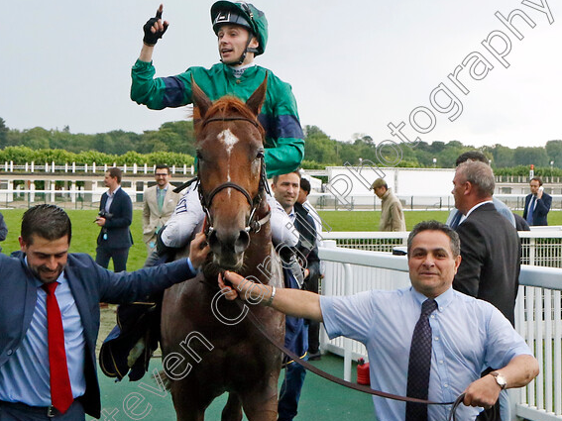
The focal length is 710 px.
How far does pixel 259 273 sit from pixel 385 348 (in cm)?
66

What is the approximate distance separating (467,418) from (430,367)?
0.68 feet

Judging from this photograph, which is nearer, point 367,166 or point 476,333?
point 476,333

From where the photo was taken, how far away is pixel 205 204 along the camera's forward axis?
8.60 feet

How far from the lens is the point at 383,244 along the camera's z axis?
7931mm

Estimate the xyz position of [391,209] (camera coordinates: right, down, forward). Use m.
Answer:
(1.56, -0.02, 10.26)

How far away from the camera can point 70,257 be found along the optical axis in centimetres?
278

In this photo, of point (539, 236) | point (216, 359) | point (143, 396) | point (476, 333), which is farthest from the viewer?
point (539, 236)

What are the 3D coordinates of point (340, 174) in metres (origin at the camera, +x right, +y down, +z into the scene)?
(0.44, -0.27, 5.38)

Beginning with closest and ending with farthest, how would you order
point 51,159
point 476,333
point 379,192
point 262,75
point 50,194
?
point 476,333 → point 262,75 → point 379,192 → point 50,194 → point 51,159

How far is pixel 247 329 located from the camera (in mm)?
3021

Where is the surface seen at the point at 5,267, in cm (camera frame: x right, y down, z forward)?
(-103, 22, 259)

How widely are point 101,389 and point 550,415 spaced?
338 centimetres

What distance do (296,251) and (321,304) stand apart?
1.05 meters

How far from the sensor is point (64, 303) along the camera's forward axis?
2.66m

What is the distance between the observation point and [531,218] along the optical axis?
12096 mm

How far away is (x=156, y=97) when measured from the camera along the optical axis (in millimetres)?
3553

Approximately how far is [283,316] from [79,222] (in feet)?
69.8

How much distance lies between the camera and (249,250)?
2.93 metres

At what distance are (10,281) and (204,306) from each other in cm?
82

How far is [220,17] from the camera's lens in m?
3.49

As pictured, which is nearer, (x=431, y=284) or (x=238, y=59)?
(x=431, y=284)

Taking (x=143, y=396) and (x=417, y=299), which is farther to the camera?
(x=143, y=396)
